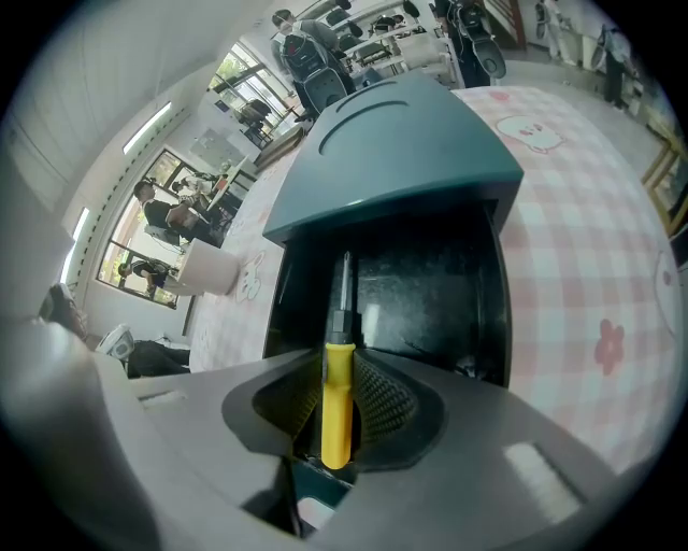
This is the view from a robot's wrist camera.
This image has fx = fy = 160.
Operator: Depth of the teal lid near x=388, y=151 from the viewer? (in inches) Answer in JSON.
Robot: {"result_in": 3.0}
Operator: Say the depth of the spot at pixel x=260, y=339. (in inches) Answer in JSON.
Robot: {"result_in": 7.1}
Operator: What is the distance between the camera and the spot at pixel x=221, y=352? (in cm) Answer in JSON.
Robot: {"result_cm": 22.6}
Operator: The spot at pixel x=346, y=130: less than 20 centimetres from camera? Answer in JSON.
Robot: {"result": true}
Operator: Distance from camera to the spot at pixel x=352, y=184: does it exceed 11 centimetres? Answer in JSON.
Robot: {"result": false}
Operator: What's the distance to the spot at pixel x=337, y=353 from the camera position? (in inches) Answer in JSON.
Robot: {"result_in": 3.9}
